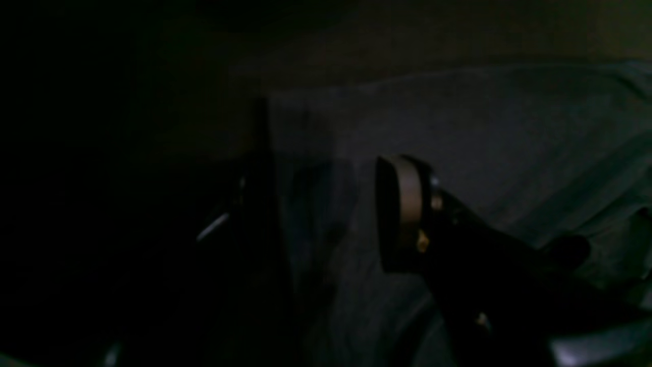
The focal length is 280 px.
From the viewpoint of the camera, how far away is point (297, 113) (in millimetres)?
119

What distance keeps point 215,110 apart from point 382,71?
0.076 m

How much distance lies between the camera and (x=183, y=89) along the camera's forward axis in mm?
101

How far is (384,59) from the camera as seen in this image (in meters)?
0.128

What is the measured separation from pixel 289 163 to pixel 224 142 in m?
0.027

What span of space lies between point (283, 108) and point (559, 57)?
180mm

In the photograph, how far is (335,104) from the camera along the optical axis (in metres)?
0.125

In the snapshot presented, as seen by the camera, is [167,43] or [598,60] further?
[598,60]

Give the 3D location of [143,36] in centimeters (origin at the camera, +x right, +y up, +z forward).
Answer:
(-6.5, 5.1, 9.4)

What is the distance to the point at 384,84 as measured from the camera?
0.131 meters

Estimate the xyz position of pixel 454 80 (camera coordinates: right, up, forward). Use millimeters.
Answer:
(66, 57, 148)

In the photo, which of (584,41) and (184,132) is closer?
(184,132)

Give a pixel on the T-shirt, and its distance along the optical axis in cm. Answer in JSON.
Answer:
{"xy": [457, 116], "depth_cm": 15.4}

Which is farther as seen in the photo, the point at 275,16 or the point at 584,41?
the point at 584,41

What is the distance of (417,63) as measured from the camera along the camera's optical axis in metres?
0.135

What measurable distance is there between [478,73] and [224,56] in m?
0.132

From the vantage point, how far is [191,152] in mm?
107

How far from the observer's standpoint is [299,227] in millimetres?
119
